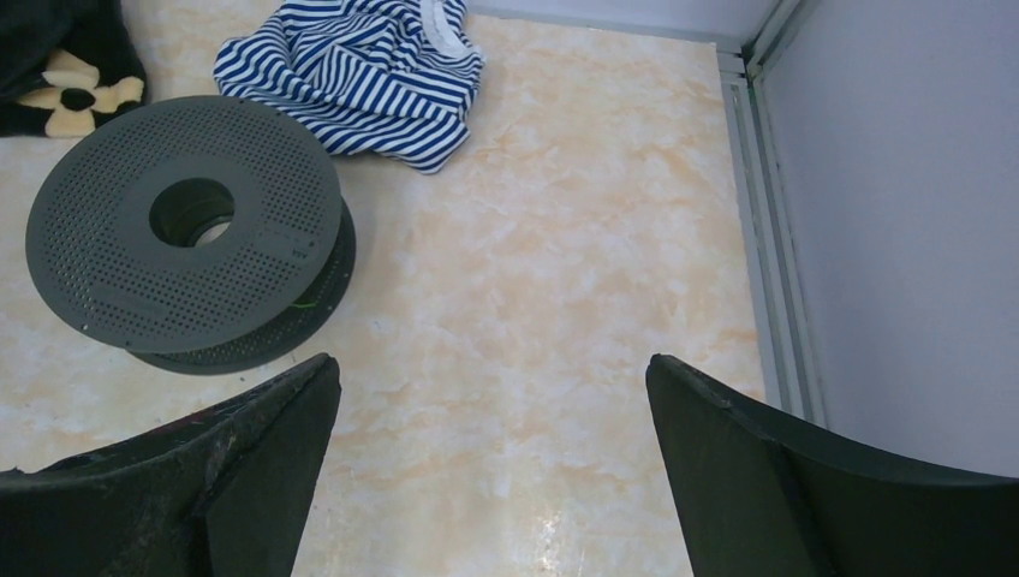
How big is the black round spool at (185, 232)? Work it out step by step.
Real span ≈ 20.4 cm
Edges: (144, 107), (232, 370)
Span in pixels = √((232 − 144)² + (370 − 107)²) = 277 px
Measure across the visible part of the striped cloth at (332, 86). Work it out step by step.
Real span ≈ 22.2 cm
Edges: (219, 86), (478, 86)
Span in pixels = 478 − 219 = 259 px
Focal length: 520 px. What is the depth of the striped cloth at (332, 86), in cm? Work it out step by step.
Distance from the camera = focal length × real span ÷ span in pixels = 520 × 22.2 ÷ 259 = 44.6 cm
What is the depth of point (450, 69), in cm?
46.8
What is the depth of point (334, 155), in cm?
45.7
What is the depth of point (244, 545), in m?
0.094
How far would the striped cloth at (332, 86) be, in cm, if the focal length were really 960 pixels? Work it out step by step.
Distance from the camera = focal length × real span ÷ span in pixels = 960 × 22.2 ÷ 259 = 82.3 cm
